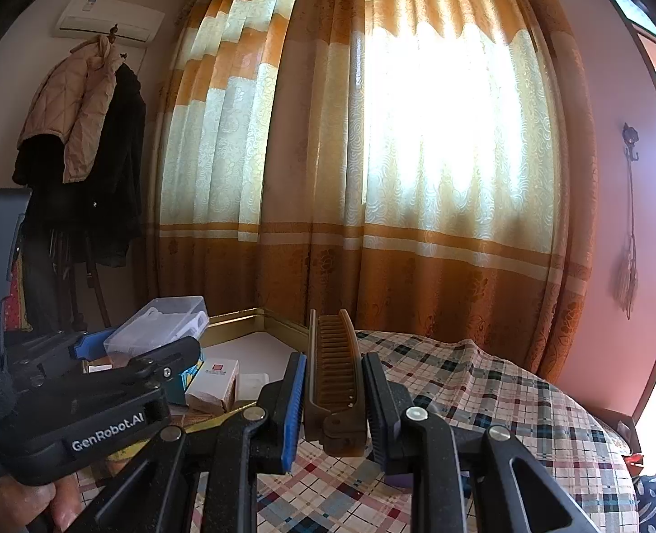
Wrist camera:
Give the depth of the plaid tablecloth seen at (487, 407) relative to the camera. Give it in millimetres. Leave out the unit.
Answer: 264
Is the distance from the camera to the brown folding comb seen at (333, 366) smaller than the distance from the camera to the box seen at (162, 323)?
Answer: yes
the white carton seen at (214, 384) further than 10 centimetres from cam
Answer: yes
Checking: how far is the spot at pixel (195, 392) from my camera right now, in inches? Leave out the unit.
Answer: 8.8
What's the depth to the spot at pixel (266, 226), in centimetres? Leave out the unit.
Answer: 79.2
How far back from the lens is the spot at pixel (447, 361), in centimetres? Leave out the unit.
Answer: 37.7
